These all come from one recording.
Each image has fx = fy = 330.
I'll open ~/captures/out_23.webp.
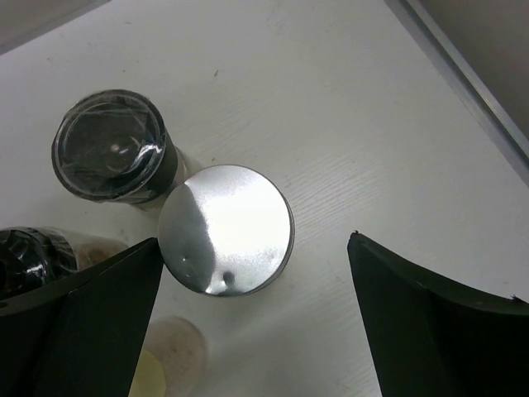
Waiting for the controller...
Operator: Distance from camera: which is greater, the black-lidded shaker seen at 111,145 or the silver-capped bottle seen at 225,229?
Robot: The black-lidded shaker
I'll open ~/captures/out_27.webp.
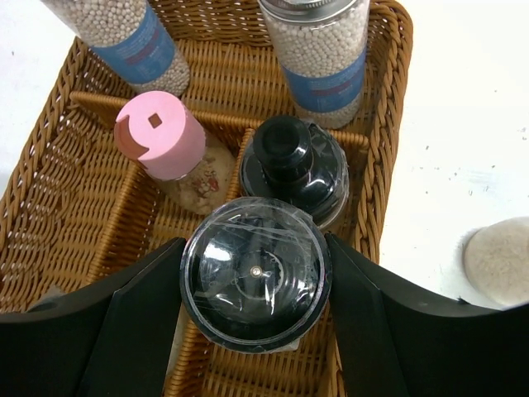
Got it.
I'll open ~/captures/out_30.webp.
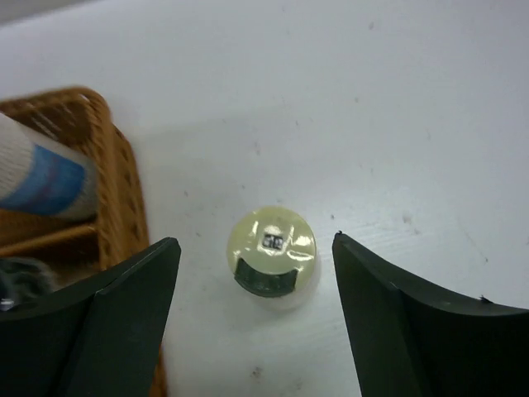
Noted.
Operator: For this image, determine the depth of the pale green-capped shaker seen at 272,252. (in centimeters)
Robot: Roughly 16.9 centimetres
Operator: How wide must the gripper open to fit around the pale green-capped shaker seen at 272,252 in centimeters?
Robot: Roughly 4.6 centimetres
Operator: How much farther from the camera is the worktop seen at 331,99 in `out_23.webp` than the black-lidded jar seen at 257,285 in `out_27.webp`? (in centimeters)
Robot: 18.8 centimetres
